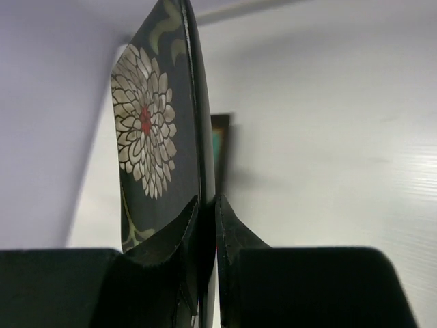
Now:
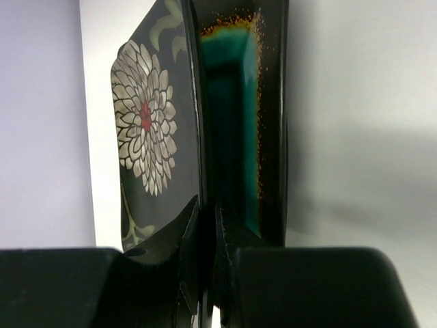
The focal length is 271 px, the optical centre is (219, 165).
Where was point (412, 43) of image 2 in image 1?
[267, 153]
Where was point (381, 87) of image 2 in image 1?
[258, 164]
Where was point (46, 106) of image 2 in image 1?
[64, 142]
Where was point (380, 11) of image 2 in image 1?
[260, 142]
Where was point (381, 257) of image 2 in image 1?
on the gripper
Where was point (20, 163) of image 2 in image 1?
[31, 177]
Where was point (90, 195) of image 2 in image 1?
[69, 213]
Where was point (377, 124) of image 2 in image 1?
[257, 175]
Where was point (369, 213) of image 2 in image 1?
[252, 205]
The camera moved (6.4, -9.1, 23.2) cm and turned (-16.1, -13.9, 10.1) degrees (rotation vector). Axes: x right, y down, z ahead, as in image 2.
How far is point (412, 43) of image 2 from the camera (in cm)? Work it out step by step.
Same point in image 1: (267, 153)
Lens distortion: small
Corrected for the turn = (267, 153) rotated by (16.1, 13.9, -10.1) degrees = (334, 53)
Shift in x = 334 - 412 = -78 px
Pixels from centre = 334 - 219 = 115 px
Depth = (focal length · move right - pixels from centre · move ahead) / shift = (271 · 6.4 - 115 · 23.2) / (-78) = (1734.4 - 2668) / (-78) = -933.6 / (-78) = 12.0 cm
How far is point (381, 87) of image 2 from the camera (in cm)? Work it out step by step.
Same point in image 1: (258, 164)
Lens distortion: small
Corrected for the turn = (258, 164) rotated by (16.1, 13.9, -10.1) degrees = (325, 69)
Shift in x = 325 - 381 = -56 px
Pixels from centre = 325 - 219 = 106 px
Depth = (focal length · move right - pixels from centre · move ahead) / shift = (271 · 6.4 - 106 · 23.2) / (-56) = (1734.4 - 2459.2) / (-56) = -724.8 / (-56) = 12.9 cm
